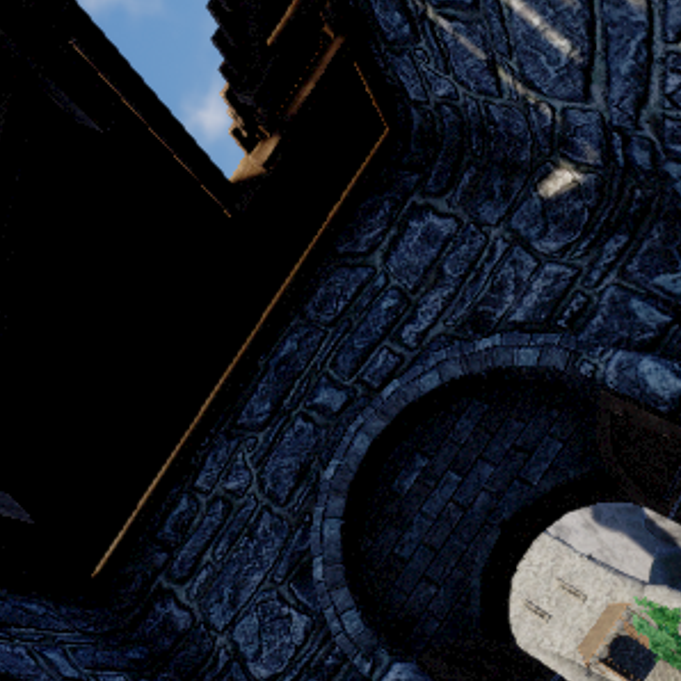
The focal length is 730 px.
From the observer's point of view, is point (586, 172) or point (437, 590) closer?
point (437, 590)

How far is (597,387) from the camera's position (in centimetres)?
642

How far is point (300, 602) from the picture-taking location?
652cm

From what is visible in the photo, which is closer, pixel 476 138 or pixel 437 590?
pixel 437 590

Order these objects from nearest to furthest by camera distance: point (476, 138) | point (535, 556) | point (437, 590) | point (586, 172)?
point (437, 590) < point (586, 172) < point (476, 138) < point (535, 556)

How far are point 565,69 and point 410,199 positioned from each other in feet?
7.06

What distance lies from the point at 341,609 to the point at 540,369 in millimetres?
2690

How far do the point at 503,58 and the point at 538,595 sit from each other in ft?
210

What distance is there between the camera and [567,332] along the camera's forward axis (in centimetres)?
671

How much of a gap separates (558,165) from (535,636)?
6277 centimetres

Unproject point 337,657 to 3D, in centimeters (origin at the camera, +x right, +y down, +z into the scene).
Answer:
(-3, 282, 620)

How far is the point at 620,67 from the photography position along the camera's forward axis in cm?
571

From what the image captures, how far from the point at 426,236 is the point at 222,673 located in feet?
15.4

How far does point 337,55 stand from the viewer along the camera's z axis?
22.2 ft

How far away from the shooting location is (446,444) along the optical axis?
23.2 ft

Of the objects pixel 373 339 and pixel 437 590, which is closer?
pixel 437 590

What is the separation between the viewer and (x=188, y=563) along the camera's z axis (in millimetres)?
7104

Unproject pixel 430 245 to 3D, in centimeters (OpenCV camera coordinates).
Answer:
(82, -86, 758)

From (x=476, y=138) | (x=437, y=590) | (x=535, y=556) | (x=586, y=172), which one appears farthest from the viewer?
(x=535, y=556)

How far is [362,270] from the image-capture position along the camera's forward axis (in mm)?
7765

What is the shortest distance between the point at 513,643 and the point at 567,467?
5.21 feet

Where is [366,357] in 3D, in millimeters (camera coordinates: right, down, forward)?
(217, 214, 7325)

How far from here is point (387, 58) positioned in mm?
7257
